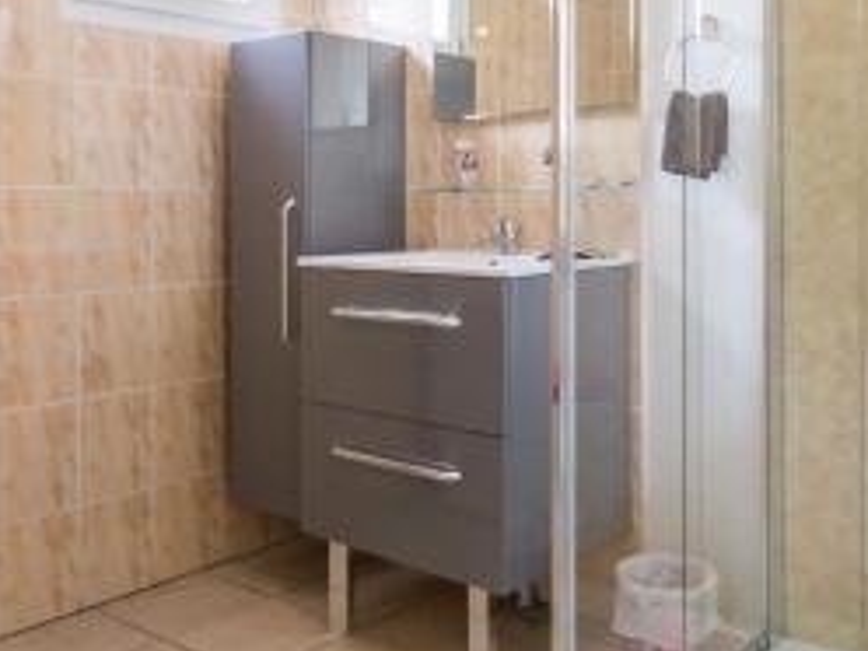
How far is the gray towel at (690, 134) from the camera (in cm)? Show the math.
Edges: (695, 91), (695, 178)
True span ≈ 16.4 cm
Span in pixels = 178 − 91 = 87 px
Focal length ≈ 990 px
Depth = focal length × true span ÷ span in pixels = 990 × 16.4 ÷ 87 = 186.6 cm
